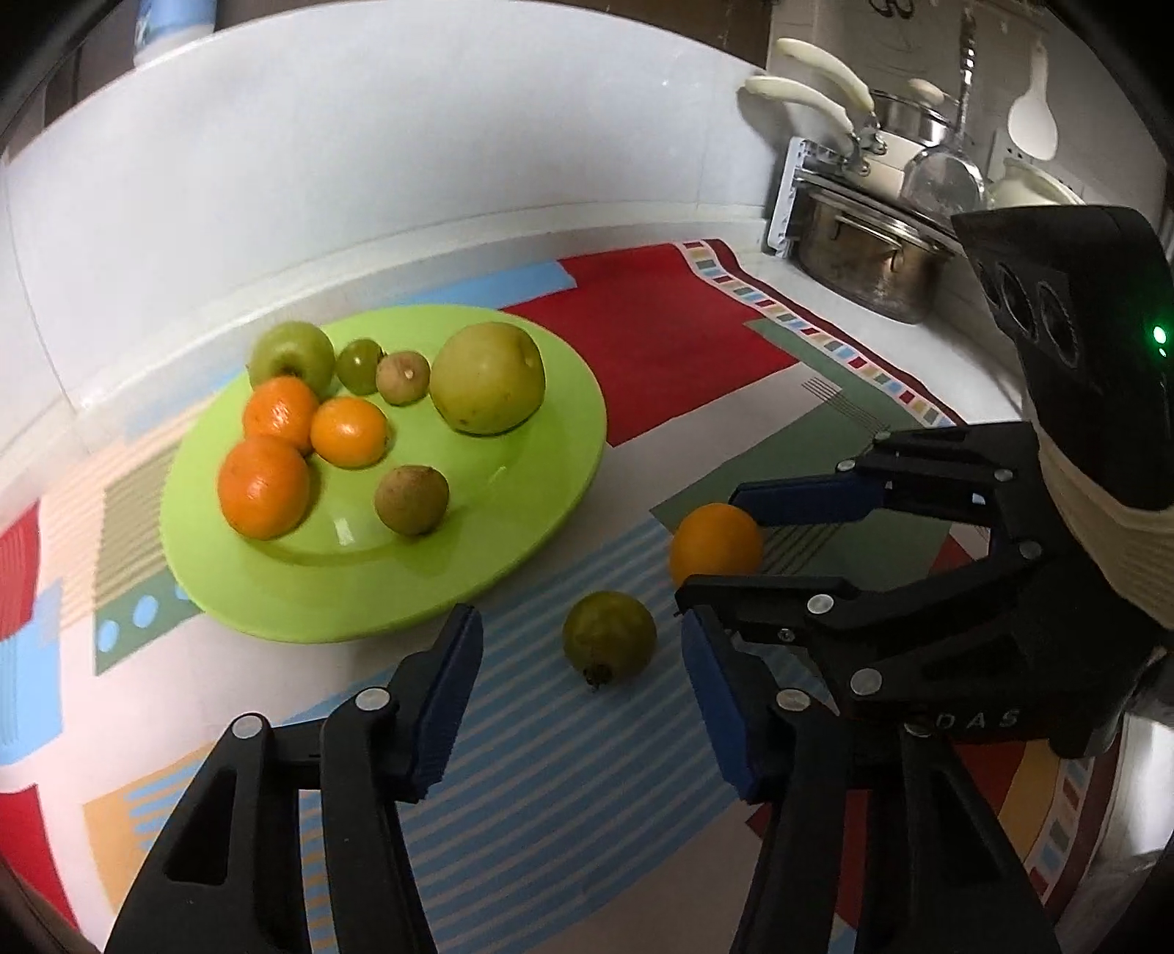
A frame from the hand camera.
Operator: If the robot picked up the green apple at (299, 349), would it need to carry it left or right to reach the green fruit at (609, 630)? Format: JSON
Robot: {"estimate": "right"}
Operator: If a person carried the green fruit at (609, 630) to the green apple, would they be moving it farther from the camera or closer to the camera? Format: JSON
Robot: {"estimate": "farther"}
Operator: Robot gripper fingers open to 0.01 m: is the green fruit at (609, 630) too wide to fit between them? Format: JSON
Robot: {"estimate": true}
Operator: Measured from the green plate at (340, 577), is the green apple up or down in the camera frame? Format: JSON
Robot: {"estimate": "up"}
Operator: What is the camera-frame offset (left/right, up/down, forward/back) of the green fruit at (609, 630) relative to the green plate at (340, 577)? Use metres. Use signs: + is right and down and forward. Format: JSON
Robot: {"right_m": 0.091, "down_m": 0.010, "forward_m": -0.016}
